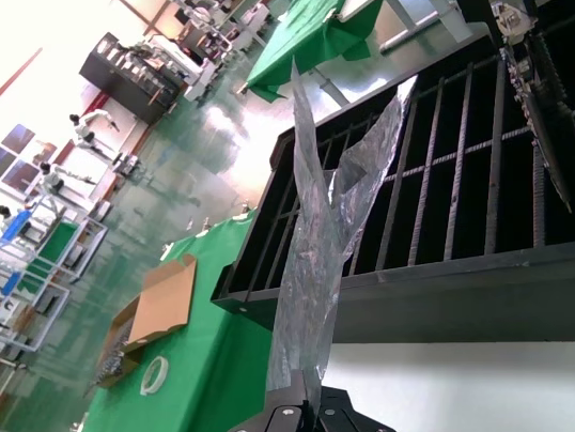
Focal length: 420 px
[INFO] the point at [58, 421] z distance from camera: 373.2cm.
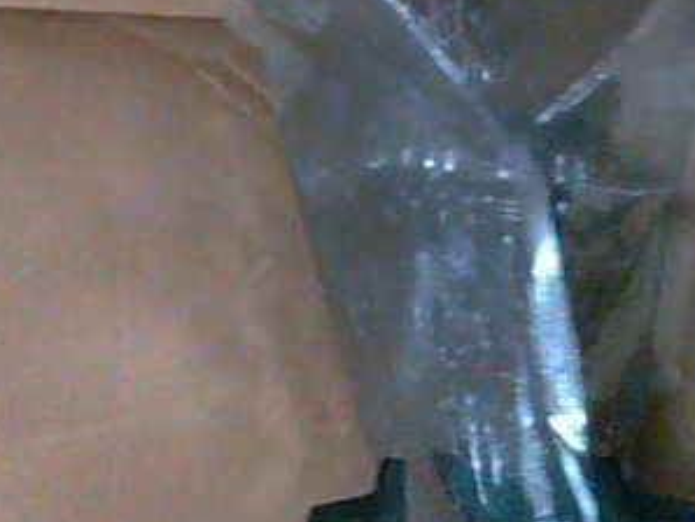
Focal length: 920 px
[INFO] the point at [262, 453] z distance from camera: 25.4cm.
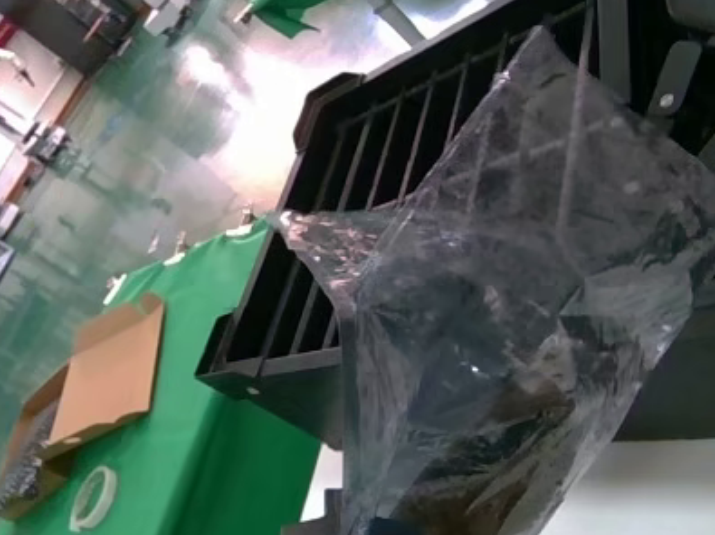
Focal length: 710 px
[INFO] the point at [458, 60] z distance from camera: 62.0cm.
